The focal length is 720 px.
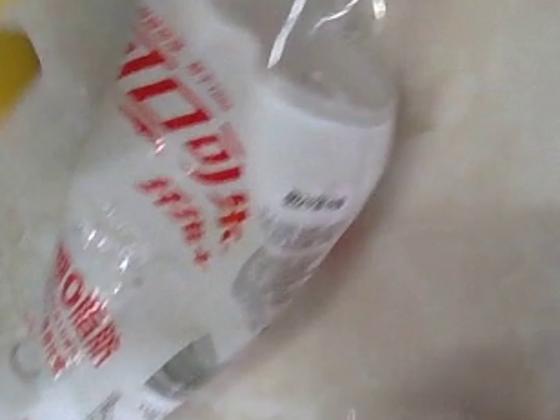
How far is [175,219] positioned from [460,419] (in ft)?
0.281

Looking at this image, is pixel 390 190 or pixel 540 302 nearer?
pixel 540 302

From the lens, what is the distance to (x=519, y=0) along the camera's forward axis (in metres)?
0.128

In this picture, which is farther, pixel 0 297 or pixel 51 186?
pixel 0 297

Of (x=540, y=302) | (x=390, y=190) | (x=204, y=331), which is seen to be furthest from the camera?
(x=204, y=331)

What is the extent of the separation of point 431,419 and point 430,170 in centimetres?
5.8

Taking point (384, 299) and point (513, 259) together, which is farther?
point (384, 299)

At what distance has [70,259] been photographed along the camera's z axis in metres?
0.214

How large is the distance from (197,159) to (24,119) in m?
0.188

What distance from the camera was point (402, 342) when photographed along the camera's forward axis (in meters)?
0.167

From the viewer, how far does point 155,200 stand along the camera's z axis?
189 millimetres

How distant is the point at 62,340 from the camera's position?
21.7 cm

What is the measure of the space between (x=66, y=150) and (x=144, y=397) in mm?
132

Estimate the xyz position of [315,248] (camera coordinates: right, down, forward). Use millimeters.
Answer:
(8, 9, 164)

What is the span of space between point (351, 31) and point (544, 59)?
0.051 metres

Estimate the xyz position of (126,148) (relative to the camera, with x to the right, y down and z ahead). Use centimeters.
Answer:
(-3.8, -1.5, 18.8)

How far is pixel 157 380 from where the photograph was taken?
0.200m

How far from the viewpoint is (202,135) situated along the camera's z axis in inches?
6.63

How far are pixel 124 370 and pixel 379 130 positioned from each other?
10.5 centimetres

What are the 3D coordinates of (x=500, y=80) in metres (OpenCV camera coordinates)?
(0.042, -0.025, 0.134)

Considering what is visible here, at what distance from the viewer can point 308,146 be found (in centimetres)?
14.9

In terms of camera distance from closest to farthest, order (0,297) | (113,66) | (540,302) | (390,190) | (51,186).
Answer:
(540,302) → (390,190) → (113,66) → (51,186) → (0,297)

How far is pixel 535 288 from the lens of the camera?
135mm
